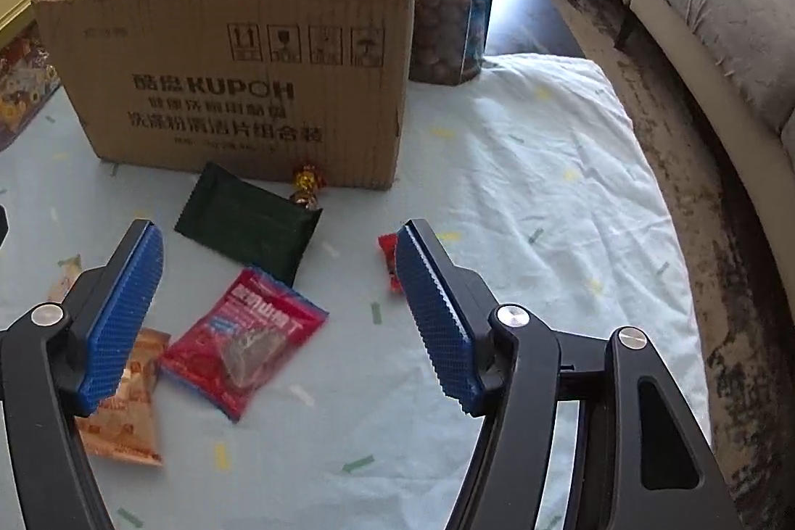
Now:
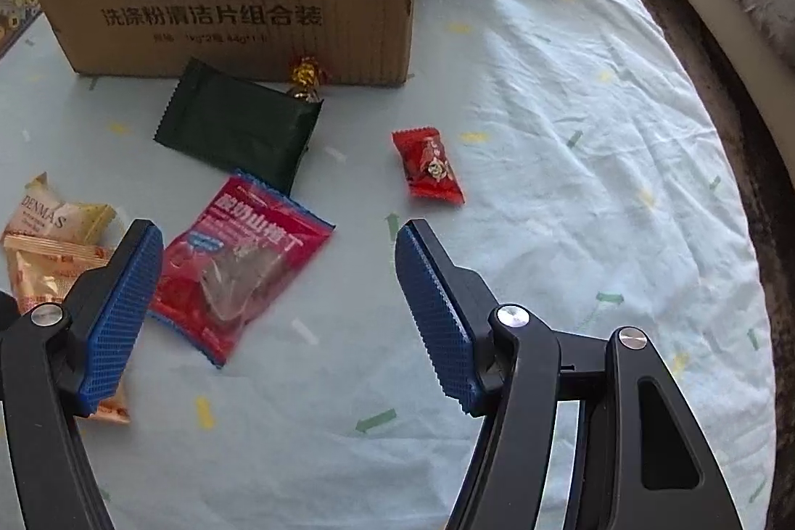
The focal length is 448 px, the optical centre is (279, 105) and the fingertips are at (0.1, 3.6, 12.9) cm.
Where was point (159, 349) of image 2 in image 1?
[187, 408]
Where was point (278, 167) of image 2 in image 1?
[283, 265]
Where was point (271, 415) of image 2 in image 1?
[276, 459]
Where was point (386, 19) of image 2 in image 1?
[378, 141]
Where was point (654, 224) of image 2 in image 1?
[599, 309]
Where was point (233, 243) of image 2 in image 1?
[247, 326]
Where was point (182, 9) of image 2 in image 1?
[201, 121]
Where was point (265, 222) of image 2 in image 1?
[272, 309]
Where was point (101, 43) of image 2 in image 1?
[125, 138]
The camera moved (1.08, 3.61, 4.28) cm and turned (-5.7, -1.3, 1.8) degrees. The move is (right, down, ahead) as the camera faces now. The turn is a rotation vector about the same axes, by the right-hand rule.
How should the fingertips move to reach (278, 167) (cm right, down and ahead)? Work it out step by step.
Match in image 1: (283, 265)
Lens distortion: too large to triangulate
Depth by eye ≈ 21.1 cm
Right of the camera = (x - centre x) * depth / focal length = (278 - 279) * 21.1 / 448 = 0.0 cm
Down from the camera = (y - centre y) * depth / focal length = (167 - 105) * 21.1 / 448 = 2.9 cm
From the fingertips = (right, down, depth) - fingertips = (0.0, 2.9, 21.1) - (0.1, 3.6, 12.9) = (-0.1, -0.7, 8.2) cm
Between the fingers? no
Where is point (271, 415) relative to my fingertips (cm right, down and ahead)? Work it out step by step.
Match in image 1: (276, 459)
Lens distortion: too large to triangulate
Depth by eye ≈ 14.1 cm
Right of the camera ≈ -0.3 cm
Down from the camera ≈ 11.8 cm
From the fingertips = (right, down, depth) - fingertips = (-0.3, 11.8, 14.1) - (0.1, 3.6, 12.9) = (-0.4, 8.2, 1.2) cm
Between the fingers? no
